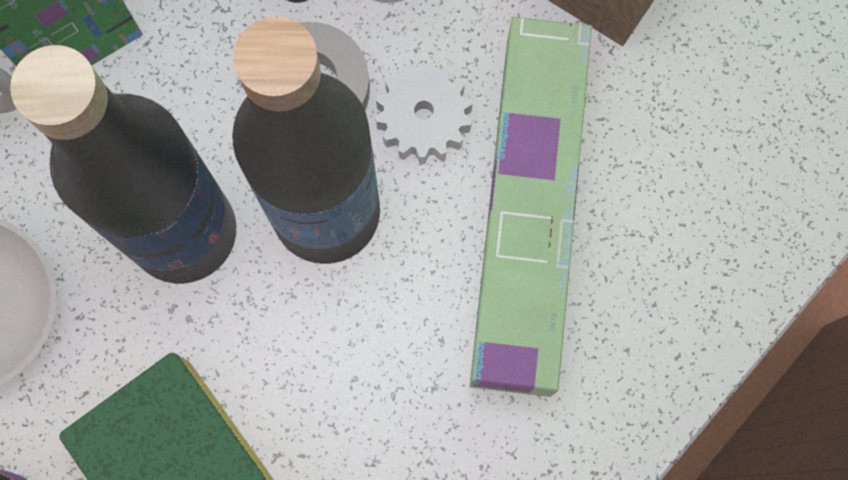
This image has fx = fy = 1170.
How far would I have to move to get from the bottle @ (304, 145) to the gear @ (416, 99) in a straight line?
Answer: Just about 183 mm.
How far does the camera sit from the bottle @ (304, 145)?
Answer: I'd estimate 471 mm.
How far does the gear @ (416, 99) lie from the point of view of this shot?
Answer: Roughly 644 mm.
I need the actual distance from the box @ (532, 209) to the surface at (253, 211), not the on-screen one.
Answer: It comes to 155 mm.
In this picture, how far from the camera is the box @ (532, 209)?
Answer: I'd say 606 mm.
